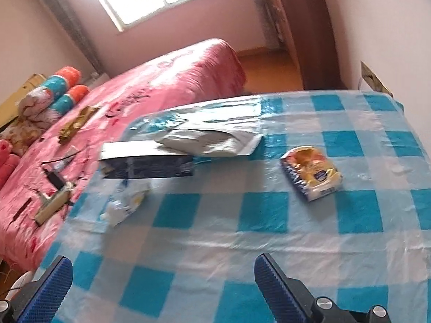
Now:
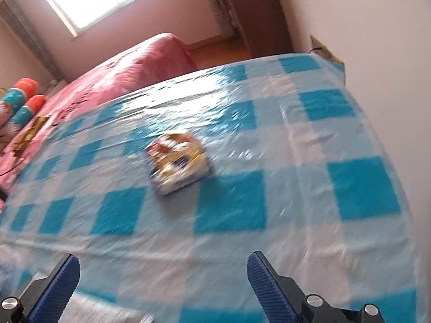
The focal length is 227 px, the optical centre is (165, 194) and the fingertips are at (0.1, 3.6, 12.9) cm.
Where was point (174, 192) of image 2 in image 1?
[317, 199]
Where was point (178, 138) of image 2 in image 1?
[311, 154]
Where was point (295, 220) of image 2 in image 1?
[399, 227]
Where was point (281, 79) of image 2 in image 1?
[370, 115]
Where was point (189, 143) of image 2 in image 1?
[324, 161]
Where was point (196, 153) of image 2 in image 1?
[332, 170]
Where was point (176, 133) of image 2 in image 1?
[310, 150]
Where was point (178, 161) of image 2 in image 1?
[318, 174]
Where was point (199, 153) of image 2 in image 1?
[335, 171]
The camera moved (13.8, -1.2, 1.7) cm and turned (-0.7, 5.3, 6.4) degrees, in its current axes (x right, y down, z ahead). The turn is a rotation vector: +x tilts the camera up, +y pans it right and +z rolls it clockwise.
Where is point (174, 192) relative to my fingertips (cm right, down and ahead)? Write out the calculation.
Match in image 1: (317, 199)
Lens distortion: too large to triangulate
Depth by eye ≈ 20.8 cm
Right of the camera = (x − centre x) × depth / focal length = (174 − 165) × 20.8 / 227 = 0.8 cm
Down from the camera = (y − centre y) × depth / focal length = (192 − 194) × 20.8 / 227 = -0.2 cm
From the fingertips = (right, down, depth) − fingertips = (0.8, -0.2, 20.8) − (0.1, 3.6, 12.9) = (0.7, -3.8, 7.9) cm
If I closed now, would that point be between the fingertips? no
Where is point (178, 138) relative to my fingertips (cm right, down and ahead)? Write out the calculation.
Match in image 1: (311, 154)
Lens distortion: too large to triangulate
Depth by eye ≈ 23.1 cm
Right of the camera = (x − centre x) × depth / focal length = (178 − 165) × 23.1 / 227 = 1.3 cm
Down from the camera = (y − centre y) × depth / focal length = (138 − 194) × 23.1 / 227 = -5.7 cm
From the fingertips = (right, down, depth) − fingertips = (1.3, -5.7, 23.1) − (0.1, 3.6, 12.9) = (1.2, -9.3, 10.2) cm
If I closed now, would that point be between the fingertips? no
